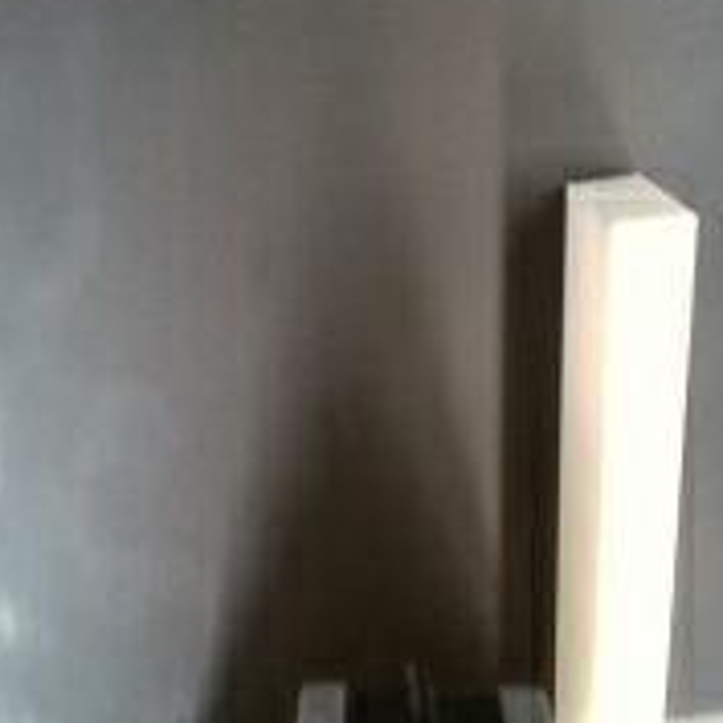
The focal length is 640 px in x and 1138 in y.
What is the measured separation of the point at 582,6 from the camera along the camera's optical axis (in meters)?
0.170

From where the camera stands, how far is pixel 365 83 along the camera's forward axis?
0.170m

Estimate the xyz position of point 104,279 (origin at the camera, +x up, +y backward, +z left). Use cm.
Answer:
(1.2, -17.5, 6.9)

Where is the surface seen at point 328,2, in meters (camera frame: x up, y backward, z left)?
(0.051, -0.166, 0.008)

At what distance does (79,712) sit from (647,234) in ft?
0.585

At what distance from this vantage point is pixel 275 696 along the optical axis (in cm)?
20.2

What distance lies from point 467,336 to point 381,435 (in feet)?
0.097

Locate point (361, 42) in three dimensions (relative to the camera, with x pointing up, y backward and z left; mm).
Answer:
(46, -168, 0)

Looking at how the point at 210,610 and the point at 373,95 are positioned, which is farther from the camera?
the point at 210,610

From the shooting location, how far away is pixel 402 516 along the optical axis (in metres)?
0.193

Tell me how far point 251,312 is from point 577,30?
3.83 inches

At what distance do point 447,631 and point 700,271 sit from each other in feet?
0.314

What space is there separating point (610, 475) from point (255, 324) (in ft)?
0.317

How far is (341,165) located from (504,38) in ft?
0.153

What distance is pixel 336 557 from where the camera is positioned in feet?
0.638

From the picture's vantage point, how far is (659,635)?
0.557 feet

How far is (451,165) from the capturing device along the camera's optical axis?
0.175m

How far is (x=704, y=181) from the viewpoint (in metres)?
0.180

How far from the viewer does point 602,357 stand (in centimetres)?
15.8

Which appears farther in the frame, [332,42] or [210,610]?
[210,610]
